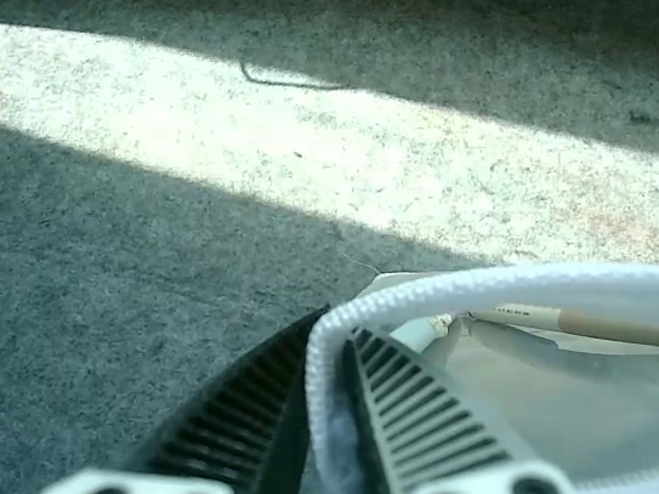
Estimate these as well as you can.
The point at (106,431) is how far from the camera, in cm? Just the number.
28.4

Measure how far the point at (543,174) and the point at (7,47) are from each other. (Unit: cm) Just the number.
33.8

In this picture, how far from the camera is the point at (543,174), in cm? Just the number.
31.3

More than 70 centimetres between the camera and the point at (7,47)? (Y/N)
N

